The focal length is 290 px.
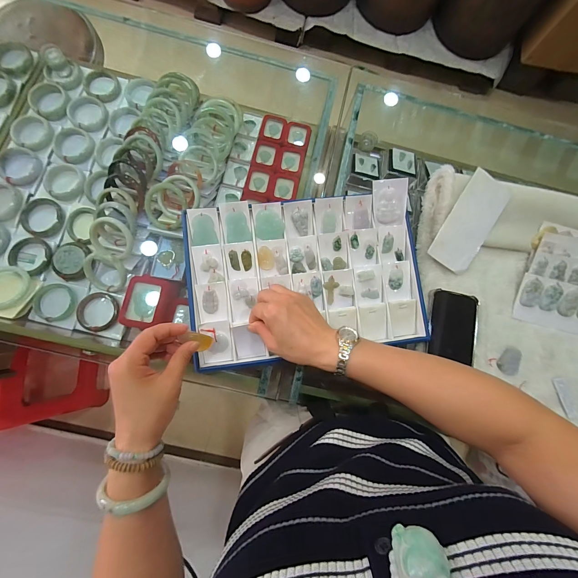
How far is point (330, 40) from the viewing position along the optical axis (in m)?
1.392

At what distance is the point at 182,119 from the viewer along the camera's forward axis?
21.06 inches

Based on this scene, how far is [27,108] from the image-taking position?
578 millimetres

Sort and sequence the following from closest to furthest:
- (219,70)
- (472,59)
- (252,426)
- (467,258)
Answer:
(467,258), (252,426), (219,70), (472,59)

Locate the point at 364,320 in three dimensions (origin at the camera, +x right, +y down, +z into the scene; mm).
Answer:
(116, 49, 438)

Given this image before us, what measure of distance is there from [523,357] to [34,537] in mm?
1152

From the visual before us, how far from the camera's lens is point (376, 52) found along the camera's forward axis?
4.625 ft

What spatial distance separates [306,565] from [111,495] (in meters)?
0.209

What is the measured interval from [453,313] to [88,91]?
2.696 feet

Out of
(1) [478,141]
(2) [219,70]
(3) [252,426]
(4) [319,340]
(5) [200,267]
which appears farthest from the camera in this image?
(2) [219,70]

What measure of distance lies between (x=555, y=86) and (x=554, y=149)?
122.9 cm

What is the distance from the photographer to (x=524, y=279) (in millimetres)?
475

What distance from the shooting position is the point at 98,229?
50.0 centimetres

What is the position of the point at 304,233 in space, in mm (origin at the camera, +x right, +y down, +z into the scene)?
(24, -87, 444)

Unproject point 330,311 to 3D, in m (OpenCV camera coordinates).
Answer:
(0.062, 0.035, 0.431)

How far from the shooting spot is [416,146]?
2.211 feet

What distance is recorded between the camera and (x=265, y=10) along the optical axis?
1.384 metres

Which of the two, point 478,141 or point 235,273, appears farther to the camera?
point 478,141

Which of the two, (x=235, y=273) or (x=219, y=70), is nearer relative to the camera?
(x=235, y=273)

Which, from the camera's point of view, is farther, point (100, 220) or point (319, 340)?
point (100, 220)

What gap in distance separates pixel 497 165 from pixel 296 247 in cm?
56.4

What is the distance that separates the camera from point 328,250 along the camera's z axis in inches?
17.52

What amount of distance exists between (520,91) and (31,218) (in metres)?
2.066
